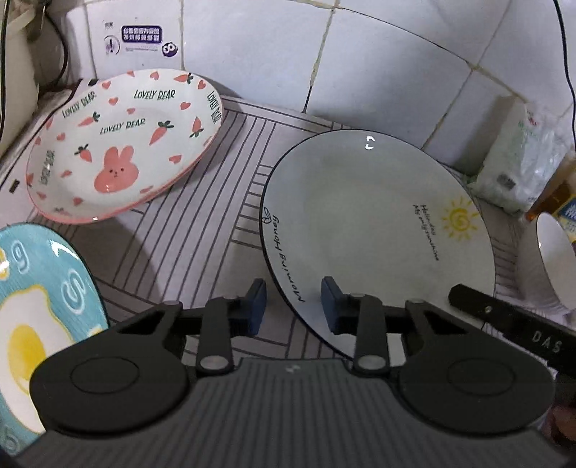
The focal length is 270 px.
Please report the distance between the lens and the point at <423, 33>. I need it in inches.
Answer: That's 7.1 inches.
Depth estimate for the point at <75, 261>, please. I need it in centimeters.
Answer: I'd estimate 12.8 centimeters.
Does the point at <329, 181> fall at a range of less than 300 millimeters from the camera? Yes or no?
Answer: yes
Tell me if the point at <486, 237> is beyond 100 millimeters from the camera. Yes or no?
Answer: yes
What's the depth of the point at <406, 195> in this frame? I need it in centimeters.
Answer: Roughly 22.6 centimeters from the viewpoint.
